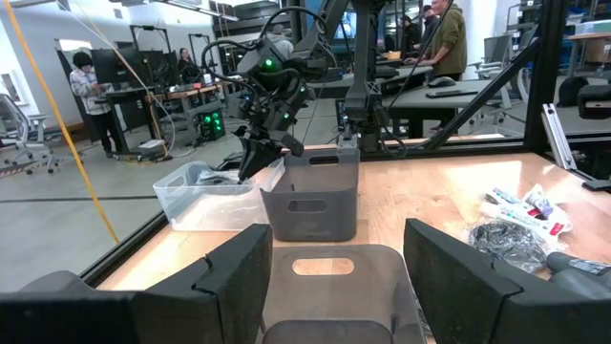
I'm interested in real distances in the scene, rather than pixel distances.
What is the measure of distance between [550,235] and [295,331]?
33.9 cm

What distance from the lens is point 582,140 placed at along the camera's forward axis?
661 mm

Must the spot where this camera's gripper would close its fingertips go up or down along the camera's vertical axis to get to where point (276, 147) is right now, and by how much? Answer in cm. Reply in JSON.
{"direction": "up", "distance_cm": 6.8}

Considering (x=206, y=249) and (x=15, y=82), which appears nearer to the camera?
(x=206, y=249)

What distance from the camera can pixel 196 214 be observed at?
0.517 metres

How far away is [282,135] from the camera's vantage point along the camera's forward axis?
1.617 feet

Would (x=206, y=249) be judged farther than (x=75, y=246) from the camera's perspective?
No

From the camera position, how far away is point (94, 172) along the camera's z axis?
4148 mm

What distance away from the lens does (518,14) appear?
412.4 cm

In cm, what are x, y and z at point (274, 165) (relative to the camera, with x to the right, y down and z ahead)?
(-6.5, -1.9, 60.6)

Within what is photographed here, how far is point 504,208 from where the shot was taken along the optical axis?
0.442 m

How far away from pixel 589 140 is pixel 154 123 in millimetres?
4950

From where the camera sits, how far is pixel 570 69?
3977mm

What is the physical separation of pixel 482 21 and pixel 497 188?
16.221ft

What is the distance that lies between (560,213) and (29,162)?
617.8 centimetres

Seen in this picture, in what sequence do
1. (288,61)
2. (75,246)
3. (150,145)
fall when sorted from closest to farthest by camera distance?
1. (288,61)
2. (75,246)
3. (150,145)

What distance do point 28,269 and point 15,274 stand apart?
2.57 inches

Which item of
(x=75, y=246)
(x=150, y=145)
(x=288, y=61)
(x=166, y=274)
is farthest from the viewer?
(x=150, y=145)

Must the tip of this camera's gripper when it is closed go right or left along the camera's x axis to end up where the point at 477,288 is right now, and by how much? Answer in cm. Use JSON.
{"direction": "right", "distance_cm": 2.7}

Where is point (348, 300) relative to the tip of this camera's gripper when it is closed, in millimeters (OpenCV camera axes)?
(31, 107, 202)

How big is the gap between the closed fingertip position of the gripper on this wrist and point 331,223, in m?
0.329

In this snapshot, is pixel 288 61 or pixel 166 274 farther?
pixel 288 61

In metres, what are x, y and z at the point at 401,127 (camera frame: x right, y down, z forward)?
(0.368, -0.189, 1.217)

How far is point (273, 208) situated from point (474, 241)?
27.1 centimetres

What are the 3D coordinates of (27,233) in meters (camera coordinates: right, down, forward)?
(-2.446, 0.505, 2.665)

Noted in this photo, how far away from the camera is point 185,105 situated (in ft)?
14.476

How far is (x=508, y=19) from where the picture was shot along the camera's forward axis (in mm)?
4184
